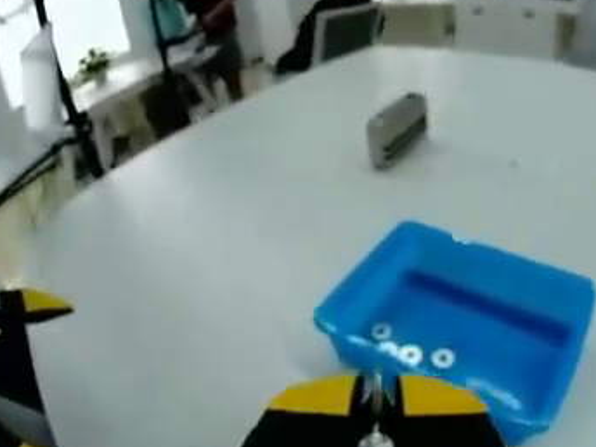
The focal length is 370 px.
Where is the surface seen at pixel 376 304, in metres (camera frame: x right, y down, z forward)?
(0.063, 0.068, 0.295)

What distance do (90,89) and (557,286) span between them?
9.666 feet

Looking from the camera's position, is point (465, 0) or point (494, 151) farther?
point (465, 0)

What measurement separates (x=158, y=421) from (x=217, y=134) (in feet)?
1.903

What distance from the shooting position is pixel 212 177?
0.571 metres

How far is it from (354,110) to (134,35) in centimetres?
381.9

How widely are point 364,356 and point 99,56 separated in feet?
9.887

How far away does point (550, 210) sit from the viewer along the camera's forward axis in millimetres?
326

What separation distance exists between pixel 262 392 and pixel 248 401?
0.52 inches

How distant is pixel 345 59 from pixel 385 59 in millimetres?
132

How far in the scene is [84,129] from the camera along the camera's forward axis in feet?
2.547

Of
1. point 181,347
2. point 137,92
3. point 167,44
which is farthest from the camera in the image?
point 137,92

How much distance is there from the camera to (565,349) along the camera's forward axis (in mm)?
207

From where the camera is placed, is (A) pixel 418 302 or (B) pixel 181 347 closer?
(A) pixel 418 302

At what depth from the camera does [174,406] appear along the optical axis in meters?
0.268

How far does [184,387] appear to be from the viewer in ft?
0.926

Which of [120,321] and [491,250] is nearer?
[491,250]

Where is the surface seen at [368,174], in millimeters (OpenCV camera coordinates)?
(91, -64, 468)

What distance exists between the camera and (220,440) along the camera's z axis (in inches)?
9.33

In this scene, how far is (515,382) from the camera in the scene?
0.207m

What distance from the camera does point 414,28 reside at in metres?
2.953

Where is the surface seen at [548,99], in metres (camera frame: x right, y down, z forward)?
(0.456, -0.229, 0.535)

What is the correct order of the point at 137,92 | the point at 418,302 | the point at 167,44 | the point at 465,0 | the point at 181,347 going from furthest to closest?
1. the point at 465,0
2. the point at 137,92
3. the point at 167,44
4. the point at 181,347
5. the point at 418,302
